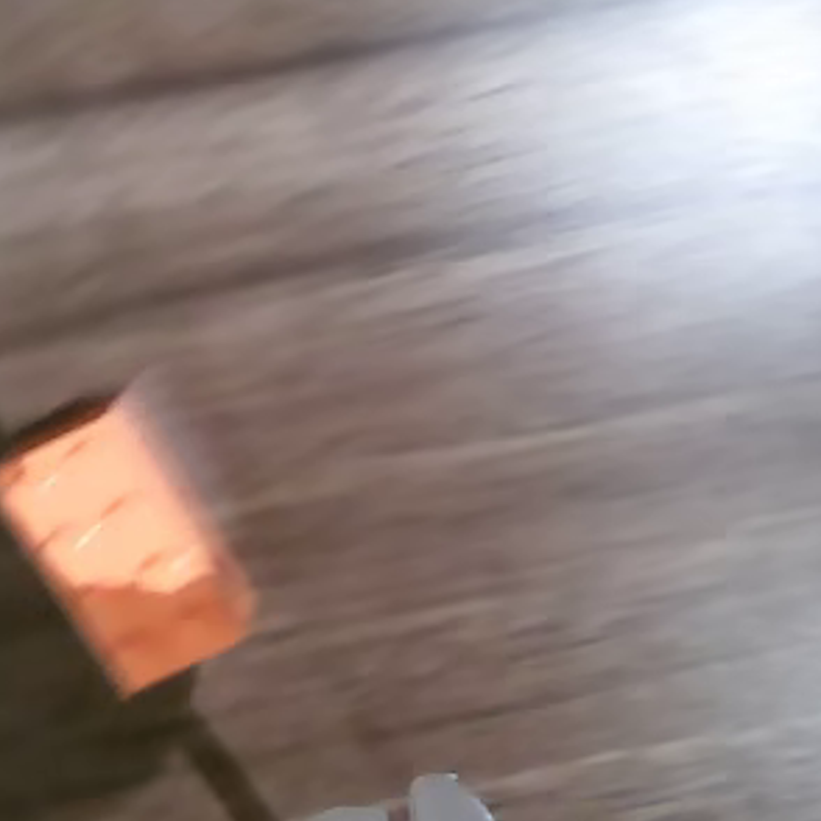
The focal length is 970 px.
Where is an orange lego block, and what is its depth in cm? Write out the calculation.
Pixel: (124, 548)
Endpoints: (52, 436), (198, 660)
Size in the image = √((198 - 52)² + (660 - 436)²) = 267 px
Physical size ≈ 3.4 cm
Depth = focal length · physical size / size in the image = 970 · 3.4 / 267 = 12.4 cm
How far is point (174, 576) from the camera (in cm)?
12.2
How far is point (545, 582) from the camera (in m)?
0.132
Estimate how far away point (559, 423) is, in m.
0.126
